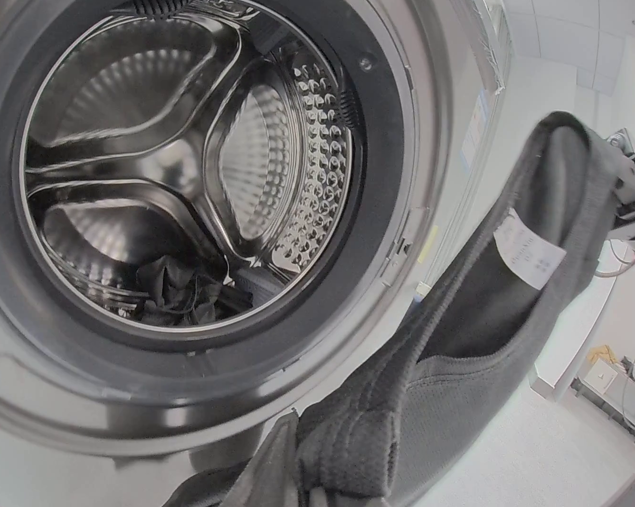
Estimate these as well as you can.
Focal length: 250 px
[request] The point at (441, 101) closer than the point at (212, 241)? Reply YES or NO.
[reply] YES
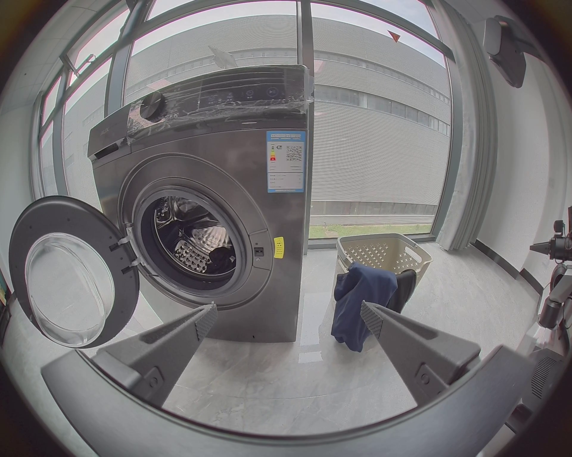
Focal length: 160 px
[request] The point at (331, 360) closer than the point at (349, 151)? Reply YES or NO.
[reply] YES
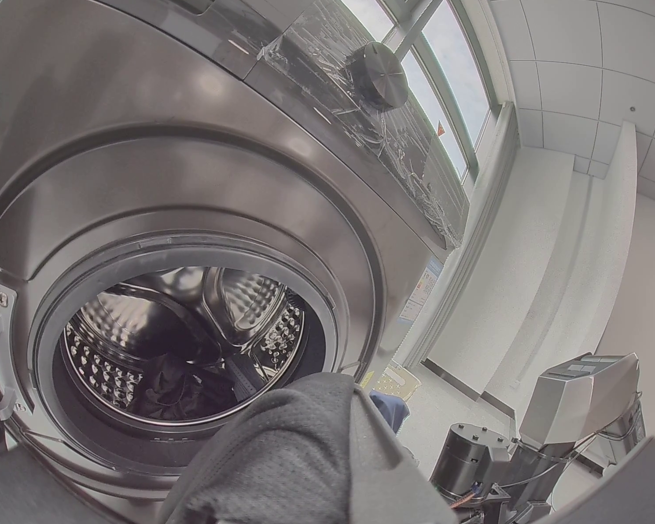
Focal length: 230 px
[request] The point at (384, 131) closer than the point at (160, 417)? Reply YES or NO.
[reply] YES
